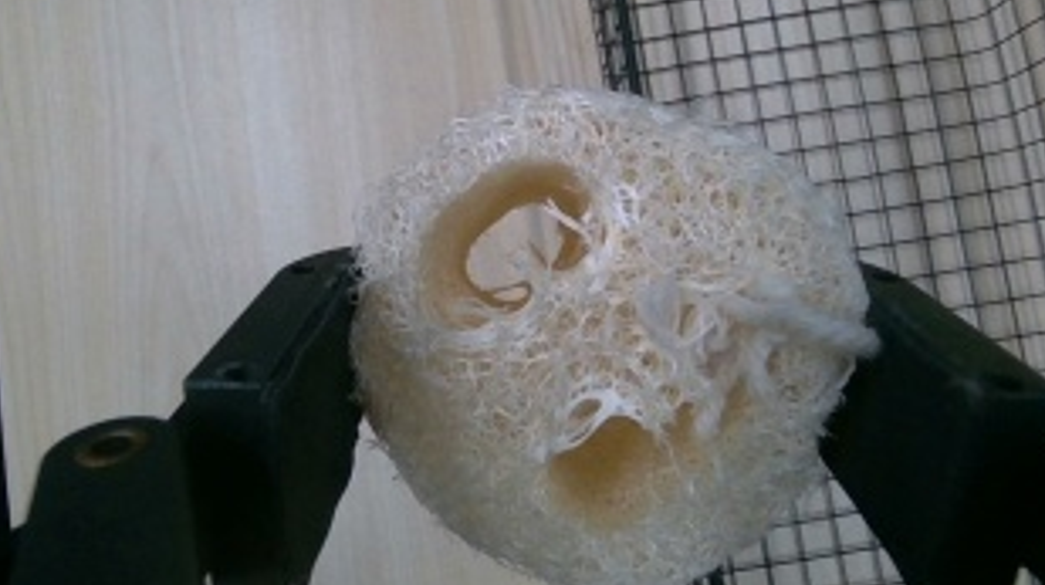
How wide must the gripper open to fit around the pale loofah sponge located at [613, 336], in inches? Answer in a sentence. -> Edge to edge, the pale loofah sponge located at [613, 336] spans 2.3 in.
